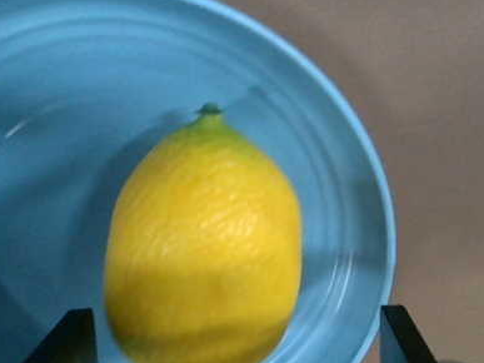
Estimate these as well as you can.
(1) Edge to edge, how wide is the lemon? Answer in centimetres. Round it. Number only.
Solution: 7
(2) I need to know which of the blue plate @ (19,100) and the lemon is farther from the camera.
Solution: blue plate
